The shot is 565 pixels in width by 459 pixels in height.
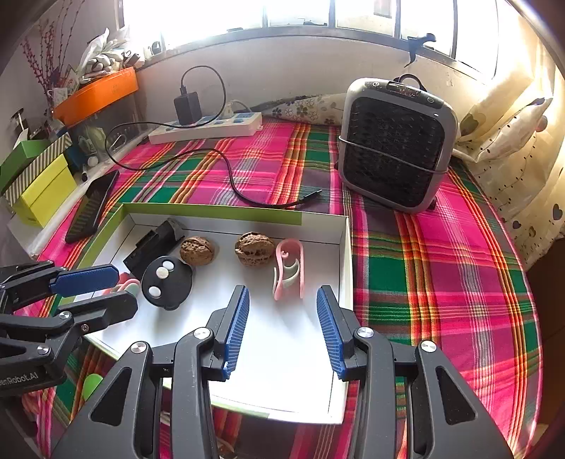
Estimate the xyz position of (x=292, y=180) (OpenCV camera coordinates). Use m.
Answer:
(0.015, -0.070, 0.262)

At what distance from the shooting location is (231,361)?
73mm

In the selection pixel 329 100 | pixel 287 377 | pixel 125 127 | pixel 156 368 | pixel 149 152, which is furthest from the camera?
pixel 125 127

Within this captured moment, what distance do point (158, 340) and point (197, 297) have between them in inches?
1.96

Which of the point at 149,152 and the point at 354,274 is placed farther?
the point at 149,152

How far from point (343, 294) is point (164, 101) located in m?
0.619

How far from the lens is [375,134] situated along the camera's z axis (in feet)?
0.575

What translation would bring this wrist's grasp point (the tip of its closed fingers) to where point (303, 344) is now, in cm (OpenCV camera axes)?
(1.4, 3.7, 0.7)

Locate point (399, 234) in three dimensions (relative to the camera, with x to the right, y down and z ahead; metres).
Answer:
(0.121, -0.002, 0.198)

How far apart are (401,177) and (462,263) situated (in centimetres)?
11.3

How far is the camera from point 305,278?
170 millimetres

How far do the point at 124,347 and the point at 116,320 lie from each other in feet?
0.211

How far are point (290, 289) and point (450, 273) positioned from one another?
0.159m

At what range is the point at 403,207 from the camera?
20.4 cm

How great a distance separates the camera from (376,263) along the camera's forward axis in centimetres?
17.8

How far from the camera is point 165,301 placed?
0.472 ft

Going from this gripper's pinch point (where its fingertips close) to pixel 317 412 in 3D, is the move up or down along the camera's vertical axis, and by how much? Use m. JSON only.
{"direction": "down", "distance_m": 0.075}

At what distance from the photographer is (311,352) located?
13.2 centimetres

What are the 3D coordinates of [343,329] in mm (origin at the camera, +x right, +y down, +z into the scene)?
(25, 38, 80)

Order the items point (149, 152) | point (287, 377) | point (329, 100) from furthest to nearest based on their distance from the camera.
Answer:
point (149, 152) > point (329, 100) > point (287, 377)

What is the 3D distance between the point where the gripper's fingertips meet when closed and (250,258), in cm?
4.7

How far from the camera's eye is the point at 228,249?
192mm

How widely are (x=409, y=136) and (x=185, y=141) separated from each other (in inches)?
15.78

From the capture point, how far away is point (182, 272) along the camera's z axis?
0.164 meters

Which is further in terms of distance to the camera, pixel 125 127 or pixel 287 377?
pixel 125 127

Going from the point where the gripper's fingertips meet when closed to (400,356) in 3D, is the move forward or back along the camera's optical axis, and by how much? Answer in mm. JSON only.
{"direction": "back", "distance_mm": 63}

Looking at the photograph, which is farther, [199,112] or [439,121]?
[199,112]
